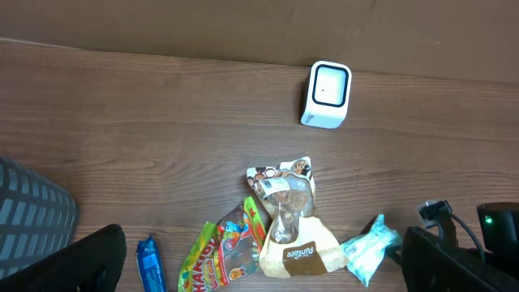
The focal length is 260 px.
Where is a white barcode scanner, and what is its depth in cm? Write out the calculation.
Location: (328, 81)
Endpoints: (321, 127), (331, 62)
Size in pixels = sqrt((331 - 321)^2 + (127 - 62)^2) = 66 px
Real size ≈ 13.9 cm
Distance = focal length * real size / size in pixels = 260 * 13.9 / 66 = 54.8 cm
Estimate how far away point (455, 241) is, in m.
0.42
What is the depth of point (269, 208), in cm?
48.5
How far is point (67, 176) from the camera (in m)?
0.49
